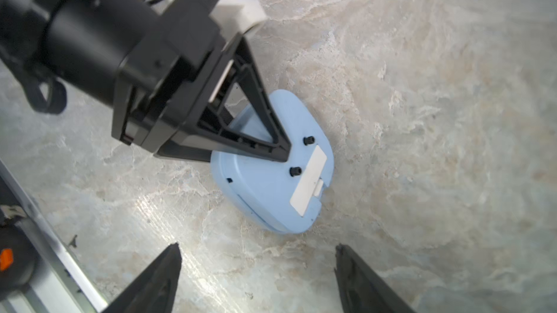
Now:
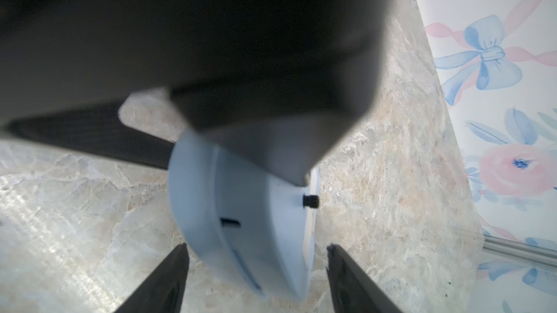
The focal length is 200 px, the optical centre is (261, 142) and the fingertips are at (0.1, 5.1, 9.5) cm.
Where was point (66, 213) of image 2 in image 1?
[176, 214]
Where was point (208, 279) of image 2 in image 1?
[275, 264]
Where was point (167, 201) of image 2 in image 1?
[230, 201]
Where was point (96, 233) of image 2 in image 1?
[193, 226]
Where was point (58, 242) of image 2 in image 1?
[175, 232]
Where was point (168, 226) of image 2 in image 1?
[236, 220]
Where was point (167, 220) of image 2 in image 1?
[235, 216]
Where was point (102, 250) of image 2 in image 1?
[198, 237]
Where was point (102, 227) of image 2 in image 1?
[196, 222]
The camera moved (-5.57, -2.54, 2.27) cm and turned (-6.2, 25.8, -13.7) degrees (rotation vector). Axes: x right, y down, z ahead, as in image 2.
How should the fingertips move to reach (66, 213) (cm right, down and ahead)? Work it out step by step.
Same point in image 1: (176, 214)
Lens distortion: small
With the camera's turn undone = (176, 214) rotated by (6.2, -25.8, 13.7) degrees = (19, 171)
Parallax in x = 19 − 66 = -47 px
Pixels from centre = 19 − 261 = -242 px
Depth = (focal length × move right − pixels from centre × move ahead) ÷ parallax = (200 × (-5.57) − (-242) × 2.27) ÷ (-47) = (-1114 − (-549.34)) ÷ (-47) = -564.66 ÷ (-47) = 12.0 cm
Right of the camera ≈ -11.8 cm
Down from the camera ≈ 4.0 cm
Offset = (right, down, depth) − fingertips = (-11.8, 4.0, 12.0) − (0.1, 5.1, 9.5) = (-11.9, -1.1, 2.5) cm
Would the fingertips close on that exact spot? no
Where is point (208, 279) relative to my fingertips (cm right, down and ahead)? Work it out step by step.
Same point in image 1: (275, 264)
Lens distortion: small
With the camera's turn undone = (275, 264) rotated by (6.2, -25.8, 13.7) degrees = (154, 236)
Parallax in x = 154 − 208 = -54 px
Pixels from centre = 154 − 261 = -107 px
Depth = (focal length × move right − pixels from centre × move ahead) ÷ parallax = (200 × (-5.57) − (-107) × 2.27) ÷ (-54) = (-1114 − (-242.89)) ÷ (-54) = -871.11 ÷ (-54) = 16.1 cm
Right of the camera ≈ -4.3 cm
Down from the camera ≈ 10.3 cm
Offset = (right, down, depth) − fingertips = (-4.3, 10.3, 16.1) − (0.1, 5.1, 9.5) = (-4.4, 5.2, 6.6) cm
Would the fingertips close on that exact spot? no
